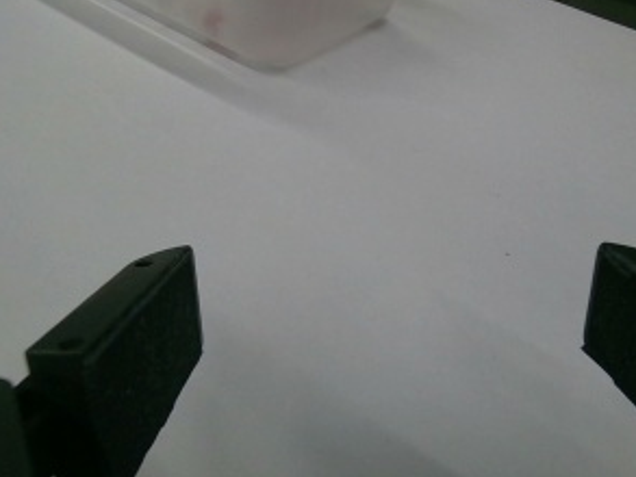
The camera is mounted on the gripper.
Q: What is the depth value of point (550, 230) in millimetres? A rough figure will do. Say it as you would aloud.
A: One hundred ninety-five millimetres.
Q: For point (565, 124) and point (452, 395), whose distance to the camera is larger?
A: Point (565, 124).
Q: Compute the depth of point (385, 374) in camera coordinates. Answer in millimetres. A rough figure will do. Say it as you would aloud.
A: One hundred forty-four millimetres.
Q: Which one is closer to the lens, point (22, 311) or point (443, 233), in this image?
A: Point (22, 311).
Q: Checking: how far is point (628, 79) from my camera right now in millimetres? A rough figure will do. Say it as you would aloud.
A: Three hundred three millimetres.
